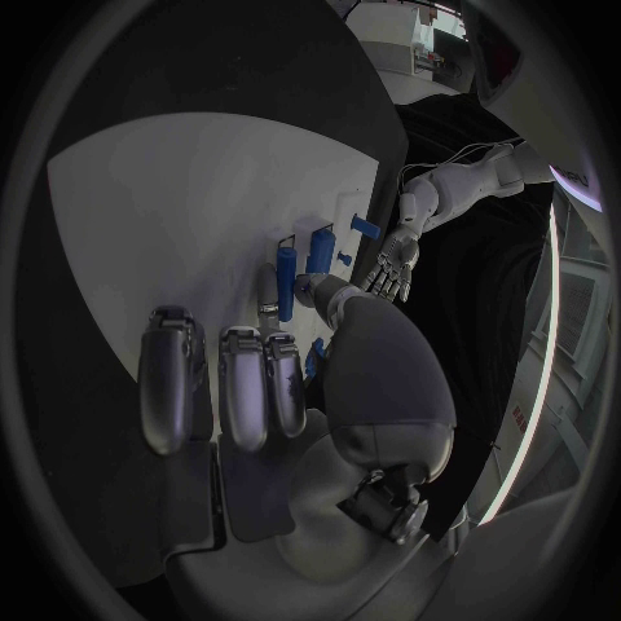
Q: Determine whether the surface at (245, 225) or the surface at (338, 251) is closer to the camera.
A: the surface at (245, 225)
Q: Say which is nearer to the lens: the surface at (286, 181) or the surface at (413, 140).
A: the surface at (286, 181)
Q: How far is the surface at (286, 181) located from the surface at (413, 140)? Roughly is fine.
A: 136 cm
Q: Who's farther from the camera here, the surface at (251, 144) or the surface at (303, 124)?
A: the surface at (303, 124)
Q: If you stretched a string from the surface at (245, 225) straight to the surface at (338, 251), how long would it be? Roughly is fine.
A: 18 cm
